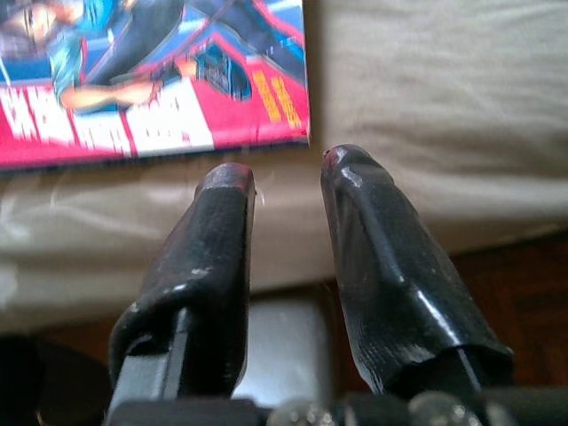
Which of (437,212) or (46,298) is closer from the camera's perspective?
(437,212)

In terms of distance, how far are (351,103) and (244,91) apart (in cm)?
5.8

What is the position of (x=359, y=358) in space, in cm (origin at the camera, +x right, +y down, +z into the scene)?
(1.6, 3.0, 7.1)

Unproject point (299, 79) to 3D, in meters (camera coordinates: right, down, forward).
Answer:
(0.010, -0.070, 0.189)

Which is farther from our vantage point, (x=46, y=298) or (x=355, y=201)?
(x=46, y=298)

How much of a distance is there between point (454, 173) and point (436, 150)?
17 millimetres

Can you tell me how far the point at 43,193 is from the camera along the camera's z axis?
21.7 centimetres

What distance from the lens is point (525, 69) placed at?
17.4 centimetres

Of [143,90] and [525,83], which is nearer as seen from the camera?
[525,83]

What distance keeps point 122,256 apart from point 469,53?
0.742 ft

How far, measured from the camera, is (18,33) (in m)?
0.221

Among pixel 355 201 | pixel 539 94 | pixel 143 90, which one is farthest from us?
pixel 143 90

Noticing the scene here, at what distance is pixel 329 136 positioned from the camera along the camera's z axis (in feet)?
0.617

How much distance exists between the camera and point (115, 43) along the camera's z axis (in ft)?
0.686

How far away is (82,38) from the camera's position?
0.213 meters

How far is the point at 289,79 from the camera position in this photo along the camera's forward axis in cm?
19.0

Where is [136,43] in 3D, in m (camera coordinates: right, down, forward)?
(-0.084, -0.097, 0.207)

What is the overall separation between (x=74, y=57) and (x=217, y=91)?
0.311ft

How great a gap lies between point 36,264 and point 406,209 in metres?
0.244

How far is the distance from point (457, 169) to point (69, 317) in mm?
265

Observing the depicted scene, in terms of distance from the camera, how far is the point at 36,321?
250mm

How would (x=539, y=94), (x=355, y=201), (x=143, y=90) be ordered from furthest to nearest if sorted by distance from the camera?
(x=143, y=90) > (x=539, y=94) > (x=355, y=201)

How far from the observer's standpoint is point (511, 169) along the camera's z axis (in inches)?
7.34
